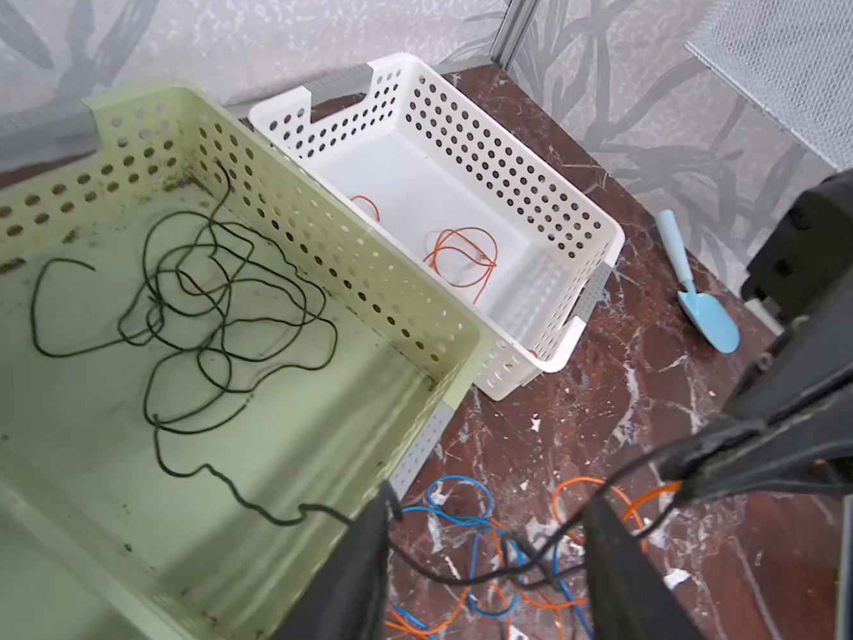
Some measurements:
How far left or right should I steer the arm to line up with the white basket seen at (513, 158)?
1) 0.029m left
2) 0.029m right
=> 2) 0.029m right
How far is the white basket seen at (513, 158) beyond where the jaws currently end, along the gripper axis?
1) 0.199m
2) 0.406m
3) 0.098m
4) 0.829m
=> 2) 0.406m
